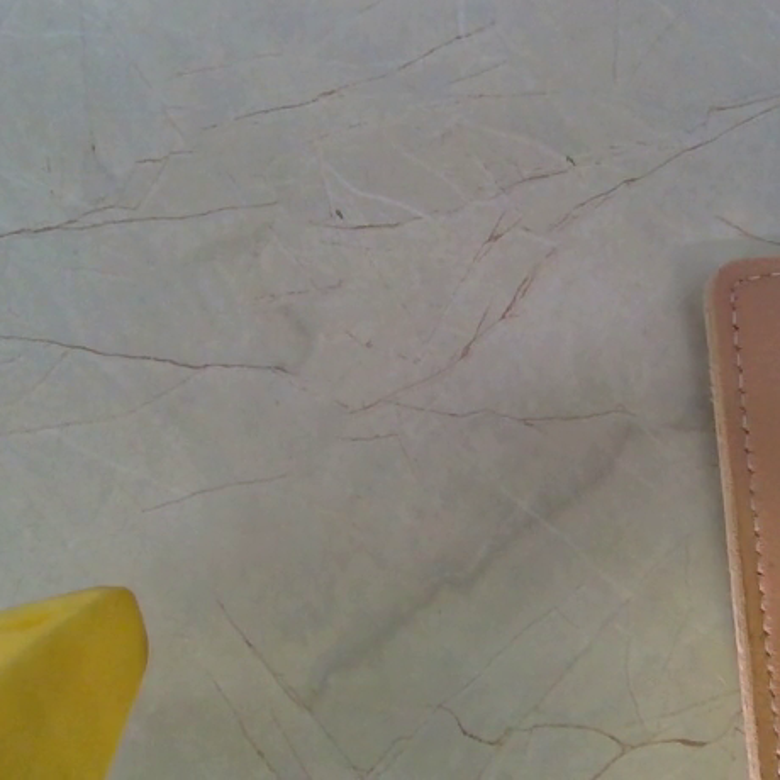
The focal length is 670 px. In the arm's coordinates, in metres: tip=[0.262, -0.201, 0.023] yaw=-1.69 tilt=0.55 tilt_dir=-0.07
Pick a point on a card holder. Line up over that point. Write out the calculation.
Card holder: pixel (779, 526)
Where the gripper would land: (478, 612)
Error right in the picture ≈ 0.044 m
Error up in the picture ≈ 0.013 m
Picture right, in the arm's axes = (cos(yaw), sin(yaw)) = (cos(-1.69), sin(-1.69)) = (-0.119, -0.993)
Picture up, in the arm's axes = (-sin(yaw), cos(yaw)) = (0.993, -0.119)
Move = error right × picture right + error up × picture up = 0.044 × (-0.119, -0.993) + 0.013 × (0.993, -0.119) = (0.008, -0.045) m
Target = tip + move = (0.262, -0.201) + (0.008, -0.045) = (0.270, -0.246) m
Distance to move = √(0.008² + (-0.045)²) = 0.046 m
Lined up before the move (within 0.02 m)? 0.046 ≥ 0.02, so no
